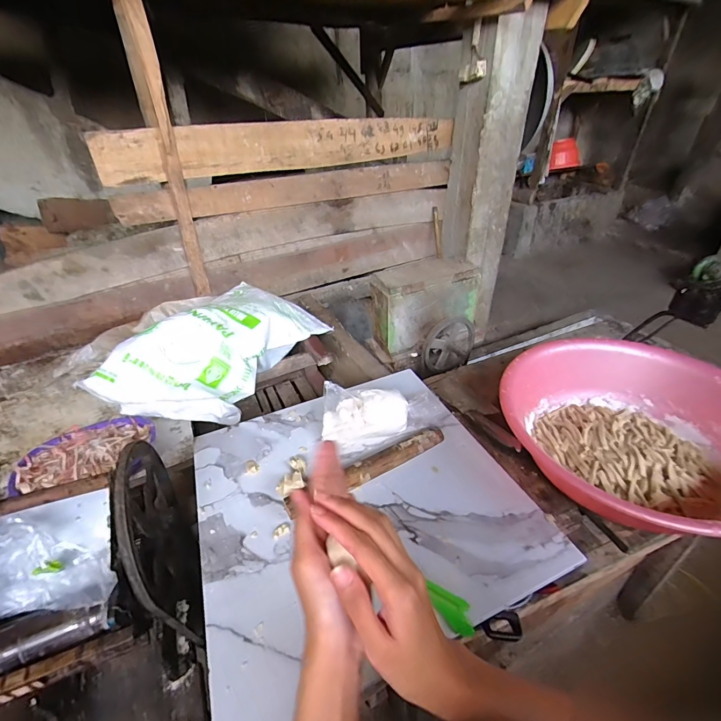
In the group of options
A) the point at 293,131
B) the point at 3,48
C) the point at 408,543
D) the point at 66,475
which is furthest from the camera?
the point at 3,48

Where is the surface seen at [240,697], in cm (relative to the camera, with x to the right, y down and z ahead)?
(-13.4, 37.6, 41.8)

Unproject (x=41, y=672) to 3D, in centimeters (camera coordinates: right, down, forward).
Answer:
(-38.0, 37.3, 44.6)

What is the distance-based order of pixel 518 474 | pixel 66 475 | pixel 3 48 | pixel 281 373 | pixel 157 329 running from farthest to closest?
pixel 3 48 → pixel 281 373 → pixel 157 329 → pixel 66 475 → pixel 518 474

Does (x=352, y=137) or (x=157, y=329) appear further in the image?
(x=352, y=137)

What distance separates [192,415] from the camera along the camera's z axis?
104.2cm

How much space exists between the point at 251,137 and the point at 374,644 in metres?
1.62

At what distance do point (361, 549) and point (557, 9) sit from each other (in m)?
2.08

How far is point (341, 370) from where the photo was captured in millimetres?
1443

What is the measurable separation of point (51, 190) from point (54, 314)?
1099mm

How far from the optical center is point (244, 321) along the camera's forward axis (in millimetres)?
1188

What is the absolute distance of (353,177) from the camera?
67.01 inches

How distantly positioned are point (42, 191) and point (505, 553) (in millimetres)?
2658

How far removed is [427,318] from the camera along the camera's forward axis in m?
1.23

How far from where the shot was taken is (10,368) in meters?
1.34

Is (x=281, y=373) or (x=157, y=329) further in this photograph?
(x=281, y=373)

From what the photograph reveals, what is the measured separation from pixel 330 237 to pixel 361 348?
71.6 cm

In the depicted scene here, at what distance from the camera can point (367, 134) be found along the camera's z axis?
1642 millimetres

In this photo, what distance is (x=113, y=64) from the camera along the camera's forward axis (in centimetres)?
189.8

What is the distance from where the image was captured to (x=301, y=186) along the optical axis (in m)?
1.60

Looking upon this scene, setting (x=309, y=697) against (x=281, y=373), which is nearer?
(x=309, y=697)

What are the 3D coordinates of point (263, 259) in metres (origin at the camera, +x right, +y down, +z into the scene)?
(-0.436, -0.453, 1.683)

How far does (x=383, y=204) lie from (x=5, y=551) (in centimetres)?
180.3
